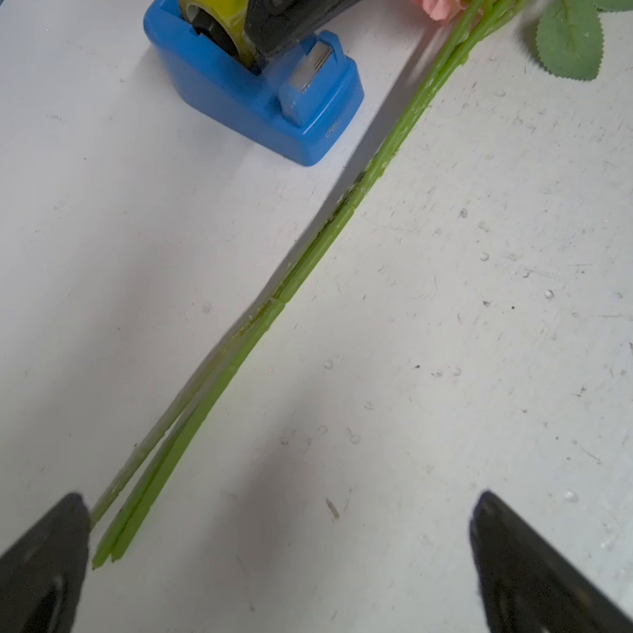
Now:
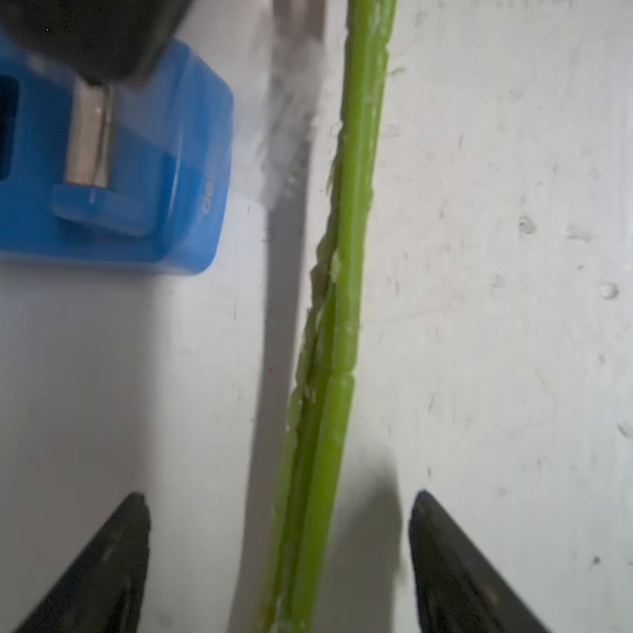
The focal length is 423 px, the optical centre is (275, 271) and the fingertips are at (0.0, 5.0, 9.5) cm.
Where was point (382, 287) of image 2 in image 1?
[385, 210]
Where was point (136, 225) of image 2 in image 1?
[300, 119]
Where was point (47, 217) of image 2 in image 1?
[271, 96]
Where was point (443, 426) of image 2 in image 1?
[381, 281]
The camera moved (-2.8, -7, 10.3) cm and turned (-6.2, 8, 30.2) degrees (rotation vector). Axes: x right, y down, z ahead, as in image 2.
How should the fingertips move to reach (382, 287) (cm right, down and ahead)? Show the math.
Same point in image 1: (385, 210)
Lens distortion: small
Corrected for the turn = (385, 210) rotated by (6.2, -8, -30.2) degrees = (271, 133)
Parallax in y = 133 − 287 = -154 px
Pixels from centre = 133 − 271 = -138 px
Depth = (focal length × move down − pixels from centre × move ahead) ÷ parallax = (423 × (-7) − (-138) × 10.3) ÷ (-154) = (-2961 − (-1421.4)) ÷ (-154) = -1539.6 ÷ (-154) = 10.0 cm
Right of the camera = (x − centre x) × depth ÷ focal length = (382 − 275) × 10.0 ÷ 423 = 2.5 cm
Down from the camera = (y − centre y) × depth ÷ focal length = (287 − 271) × 10.0 ÷ 423 = 0.4 cm
Offset = (right, down, depth) − fingertips = (2.5, 0.4, 10.0) − (0.0, 5.0, 9.5) = (2.5, -4.6, 0.5) cm
Would closing now pinch that exact spot? no
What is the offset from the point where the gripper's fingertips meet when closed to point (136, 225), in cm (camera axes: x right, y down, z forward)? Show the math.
Same point in image 1: (300, 119)
Lens distortion: small, but non-square pixels can throw off triangulation
Depth ≈ 8.9 cm
Right of the camera = (x − centre x) × depth ÷ focal length = (136 − 275) × 8.9 ÷ 423 = -2.9 cm
Down from the camera = (y − centre y) × depth ÷ focal length = (225 − 271) × 8.9 ÷ 423 = -1.0 cm
Offset = (right, down, depth) − fingertips = (-2.9, -1.0, 8.9) − (0.0, 5.0, 9.5) = (-2.9, -6.0, -0.6) cm
Would closing now pinch that exact spot? no
